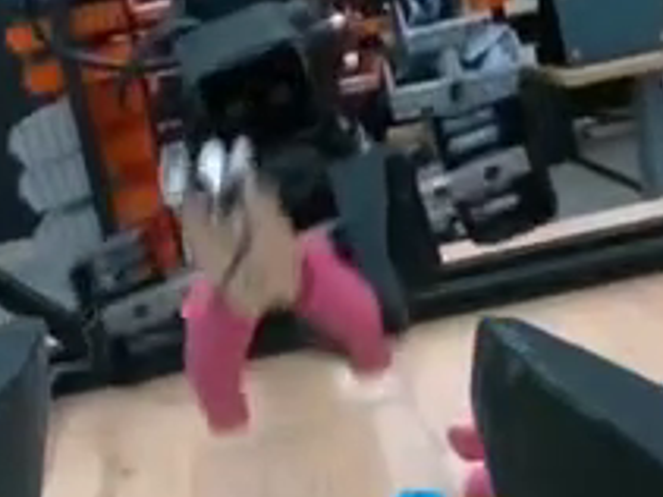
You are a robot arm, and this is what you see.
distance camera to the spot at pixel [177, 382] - 29.5 inches.
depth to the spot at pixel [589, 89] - 94.8 inches.
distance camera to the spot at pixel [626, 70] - 92.1 inches.
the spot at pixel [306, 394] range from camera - 27.4 inches.
